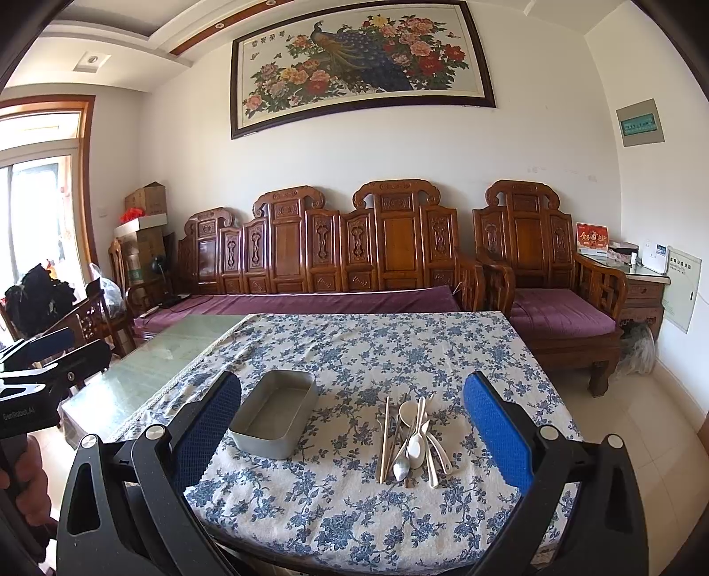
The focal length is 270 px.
Can you tell if the armchair located at (x=550, y=274) is more than 3 m away from the camera?
Answer: no
I'd like to know the distance between the surface at (x=216, y=213) and the armchair located at (x=550, y=274). I need it in metres.
Answer: approx. 2.32 m
Check which of the surface at (x=447, y=114) and the surface at (x=285, y=441) is farther from the camera.
Answer: the surface at (x=447, y=114)
what depth is the surface at (x=216, y=213) at
I need it in metres.
Answer: approx. 1.80 m
Not the pixel distance, the real one: how far is the surface at (x=285, y=441) from the surface at (x=424, y=267) (metres)?
Answer: approx. 1.33 m
depth of the surface at (x=130, y=263)
I need it in metres.
Answer: approx. 1.63 m
how far away is the surface at (x=424, y=267) from the camera in this shot
I need it in metres.
Answer: approx. 1.54 m
Tell me the distance from the viewpoint to the surface at (x=440, y=516). I need it in metres.
Answer: approx. 0.28 m
